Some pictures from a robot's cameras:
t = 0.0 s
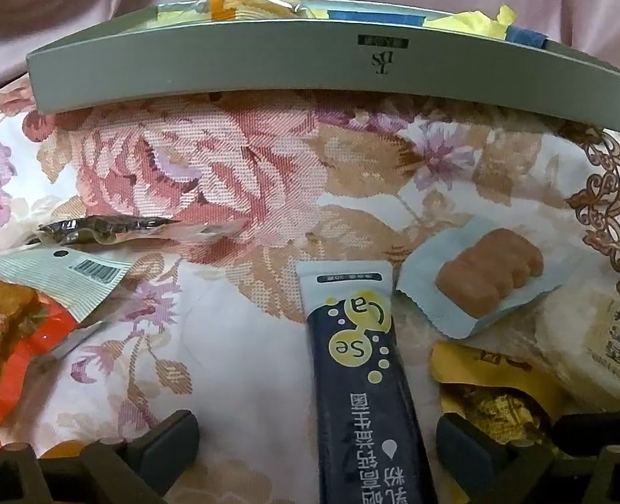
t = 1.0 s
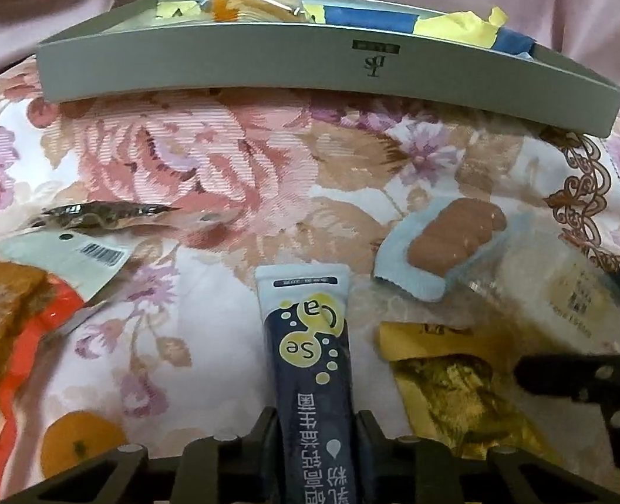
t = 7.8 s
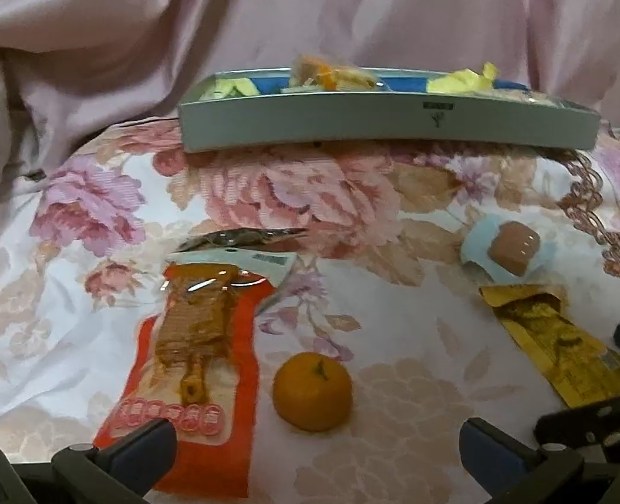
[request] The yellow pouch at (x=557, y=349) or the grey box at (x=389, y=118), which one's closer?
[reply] The yellow pouch, it seems.
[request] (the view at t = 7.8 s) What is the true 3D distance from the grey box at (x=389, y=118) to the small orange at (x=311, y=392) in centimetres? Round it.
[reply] Roughly 21 cm.
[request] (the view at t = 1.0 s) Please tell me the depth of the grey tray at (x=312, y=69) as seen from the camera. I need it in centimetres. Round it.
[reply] Somewhere near 21 cm.
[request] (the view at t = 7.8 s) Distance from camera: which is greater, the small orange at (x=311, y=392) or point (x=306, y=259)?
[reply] I think point (x=306, y=259).
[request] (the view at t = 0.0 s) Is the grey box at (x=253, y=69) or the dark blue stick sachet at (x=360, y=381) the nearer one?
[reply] That would be the dark blue stick sachet.
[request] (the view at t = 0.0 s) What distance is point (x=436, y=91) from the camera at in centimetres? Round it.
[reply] 21 cm or so.
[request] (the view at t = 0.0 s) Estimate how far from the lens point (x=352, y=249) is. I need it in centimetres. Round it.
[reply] Looks like 22 cm.
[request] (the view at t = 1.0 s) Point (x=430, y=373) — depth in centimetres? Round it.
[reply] Close to 18 cm.
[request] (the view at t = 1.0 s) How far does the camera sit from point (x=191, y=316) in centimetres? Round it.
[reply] It's roughly 19 cm from the lens.
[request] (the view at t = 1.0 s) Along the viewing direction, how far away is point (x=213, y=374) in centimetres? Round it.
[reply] It's roughly 17 cm from the lens.
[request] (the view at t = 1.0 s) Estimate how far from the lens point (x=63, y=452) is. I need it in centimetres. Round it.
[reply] I'd say 12 cm.
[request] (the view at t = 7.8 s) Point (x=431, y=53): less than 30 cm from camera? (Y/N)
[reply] N
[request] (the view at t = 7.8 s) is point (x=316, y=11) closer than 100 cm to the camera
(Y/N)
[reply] Y
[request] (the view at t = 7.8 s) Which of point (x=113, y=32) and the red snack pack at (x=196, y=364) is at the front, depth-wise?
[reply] The red snack pack at (x=196, y=364) is closer to the camera.
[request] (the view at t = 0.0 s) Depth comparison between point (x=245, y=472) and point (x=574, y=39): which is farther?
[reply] Point (x=574, y=39), by depth.
